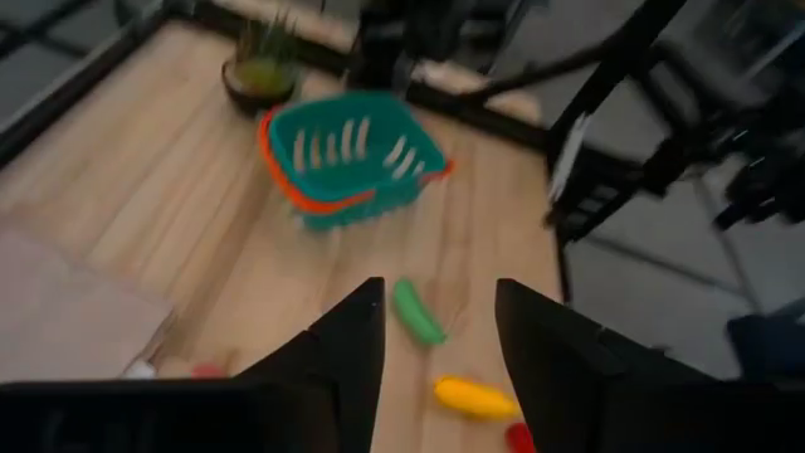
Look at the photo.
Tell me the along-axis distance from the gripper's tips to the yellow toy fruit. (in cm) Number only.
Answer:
25.6
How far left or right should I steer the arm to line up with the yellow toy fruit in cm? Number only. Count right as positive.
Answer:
5.7
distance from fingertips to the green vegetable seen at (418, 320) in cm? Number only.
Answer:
37.9
